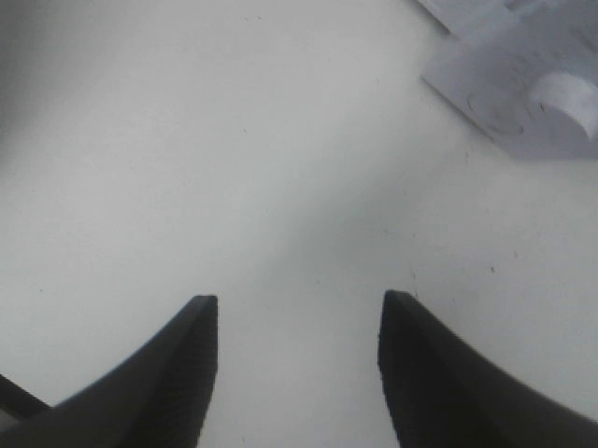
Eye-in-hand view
tool-frame planar gripper move to the control knob at (x=565, y=98): Right by 11.6 centimetres, up by 4.3 centimetres
the control knob at (x=565, y=98) depth (from camera): 20.3 centimetres
